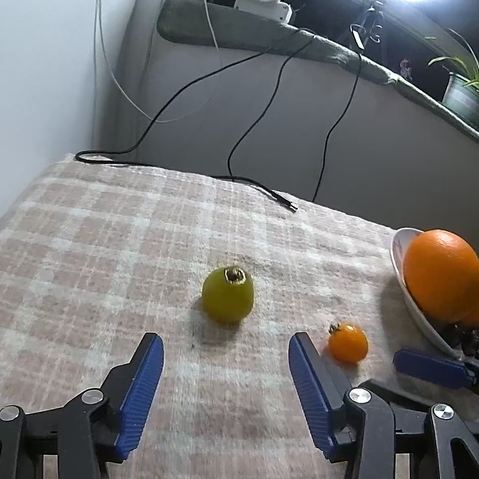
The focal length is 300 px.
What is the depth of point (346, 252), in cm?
27.4
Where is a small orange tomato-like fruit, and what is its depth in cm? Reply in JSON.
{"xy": [348, 343], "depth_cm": 17.4}
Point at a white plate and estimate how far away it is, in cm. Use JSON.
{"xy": [404, 235], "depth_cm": 27.2}
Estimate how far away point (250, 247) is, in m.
0.24
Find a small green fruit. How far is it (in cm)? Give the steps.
Location: (227, 289)
Edge pixels: (227, 266), (227, 323)
Size in the image = 323 - 266 = 57 px
True size ~ 3.4 cm
Depth = focal length * true size / size in the image = 300 * 3.4 / 57 = 17.9 cm
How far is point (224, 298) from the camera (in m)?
0.17
